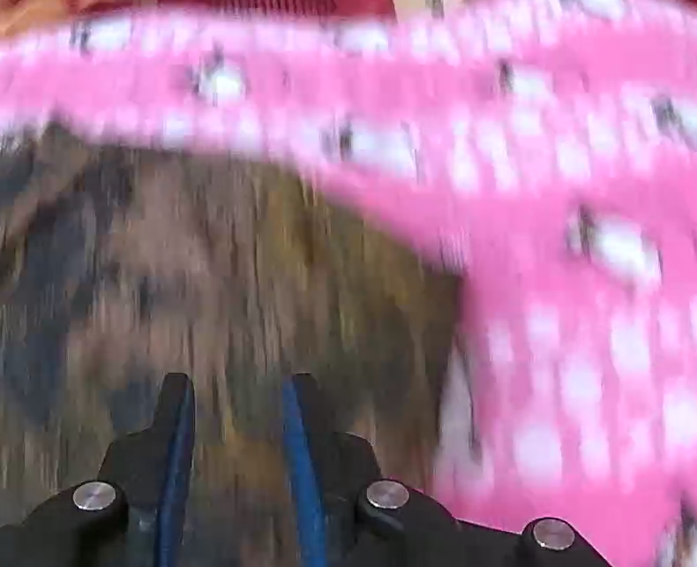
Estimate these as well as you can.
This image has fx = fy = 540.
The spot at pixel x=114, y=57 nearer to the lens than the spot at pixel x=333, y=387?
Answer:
nope
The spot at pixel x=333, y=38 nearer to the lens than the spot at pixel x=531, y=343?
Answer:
nope
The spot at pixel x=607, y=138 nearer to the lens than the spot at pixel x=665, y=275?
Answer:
nope
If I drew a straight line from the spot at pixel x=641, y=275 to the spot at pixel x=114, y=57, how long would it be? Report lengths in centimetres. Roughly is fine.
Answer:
34
